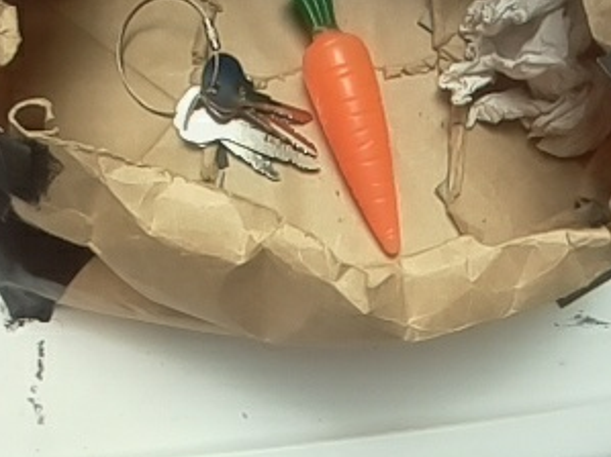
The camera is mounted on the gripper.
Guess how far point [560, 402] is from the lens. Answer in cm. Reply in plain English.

29.5 cm or so.

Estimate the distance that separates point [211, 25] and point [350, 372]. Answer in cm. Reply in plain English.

I'd say 17.0 cm.

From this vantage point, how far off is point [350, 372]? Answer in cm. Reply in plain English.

Roughly 29.4 cm from the viewpoint.

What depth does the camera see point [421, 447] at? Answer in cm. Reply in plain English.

Around 28.8 cm.

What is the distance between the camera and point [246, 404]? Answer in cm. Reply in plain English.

Roughly 28.9 cm.

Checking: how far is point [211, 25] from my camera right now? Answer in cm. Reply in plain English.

About 32.1 cm.

